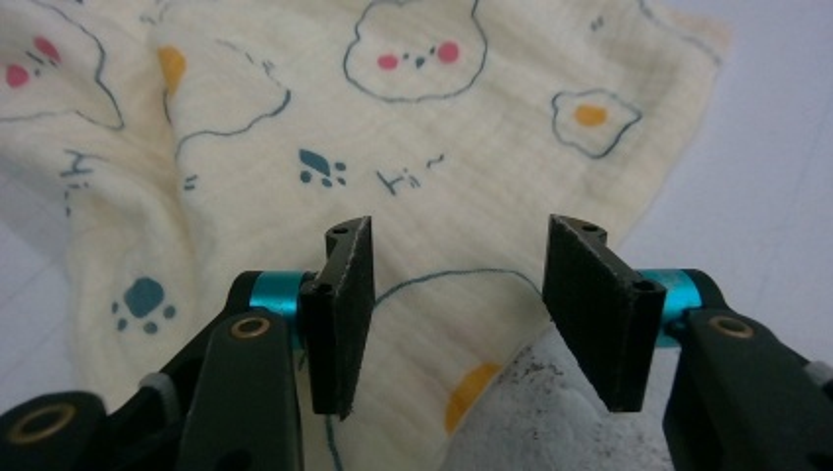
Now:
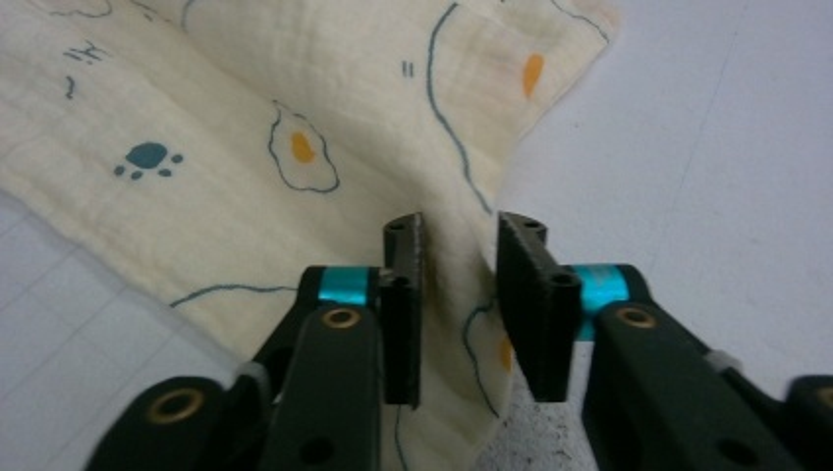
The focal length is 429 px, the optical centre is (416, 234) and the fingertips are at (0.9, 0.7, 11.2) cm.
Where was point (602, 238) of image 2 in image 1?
[705, 259]
